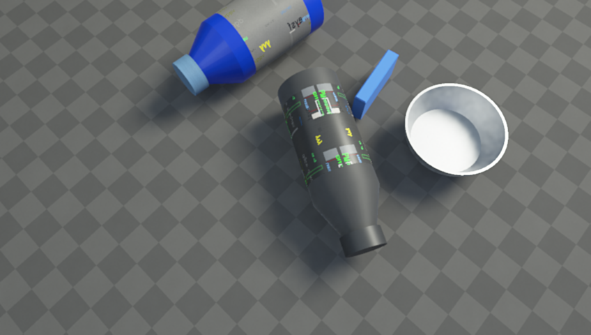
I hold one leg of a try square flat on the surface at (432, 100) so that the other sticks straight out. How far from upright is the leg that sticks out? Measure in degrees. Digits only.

66

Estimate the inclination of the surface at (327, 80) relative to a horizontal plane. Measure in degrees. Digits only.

28

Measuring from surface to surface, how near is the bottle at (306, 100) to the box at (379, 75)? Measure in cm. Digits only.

0.7

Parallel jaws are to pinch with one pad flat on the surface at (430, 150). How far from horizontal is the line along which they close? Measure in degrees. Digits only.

90

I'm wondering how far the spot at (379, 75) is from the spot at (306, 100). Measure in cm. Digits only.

7.0

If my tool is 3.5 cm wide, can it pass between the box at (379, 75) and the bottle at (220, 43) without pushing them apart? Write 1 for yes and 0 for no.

1

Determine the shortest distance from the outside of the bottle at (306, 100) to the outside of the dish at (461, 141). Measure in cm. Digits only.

3.3

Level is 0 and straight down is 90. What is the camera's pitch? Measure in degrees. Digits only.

69

